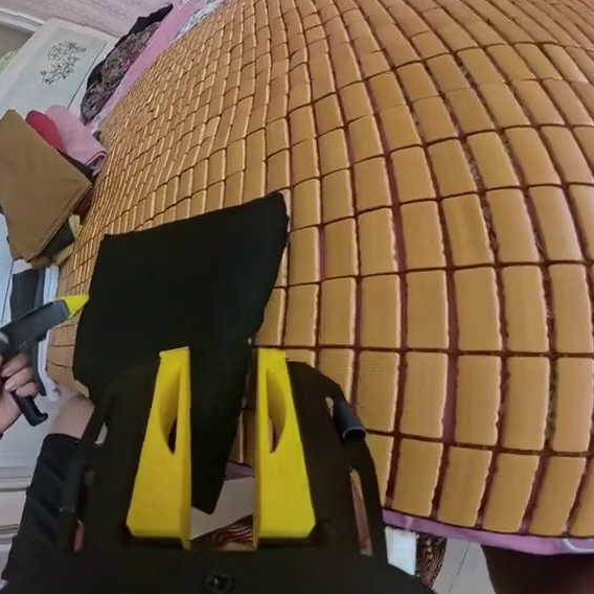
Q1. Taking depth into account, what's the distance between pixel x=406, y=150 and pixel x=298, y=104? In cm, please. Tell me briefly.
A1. From pixel x=406, y=150 to pixel x=298, y=104 it is 11.4 centimetres.

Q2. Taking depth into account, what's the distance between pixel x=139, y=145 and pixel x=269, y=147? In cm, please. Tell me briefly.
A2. From pixel x=139, y=145 to pixel x=269, y=147 it is 33.4 centimetres.

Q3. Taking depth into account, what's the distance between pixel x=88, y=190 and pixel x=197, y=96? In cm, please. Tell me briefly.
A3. From pixel x=88, y=190 to pixel x=197, y=96 it is 31.2 centimetres.

